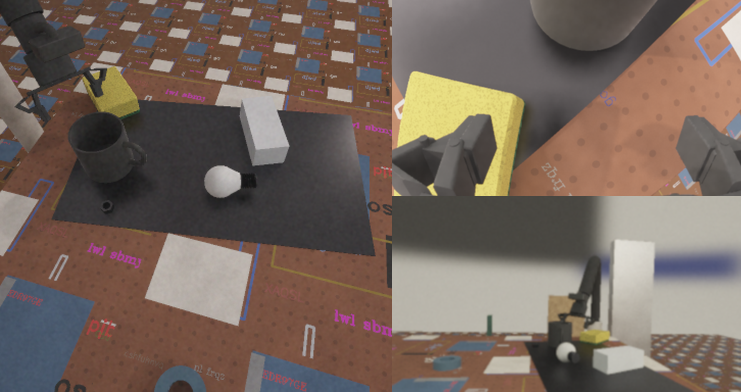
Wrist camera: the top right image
**Distance between end-effector fingertips and the sponge near (440, 118)? [mm]**
Approx. 86 mm.

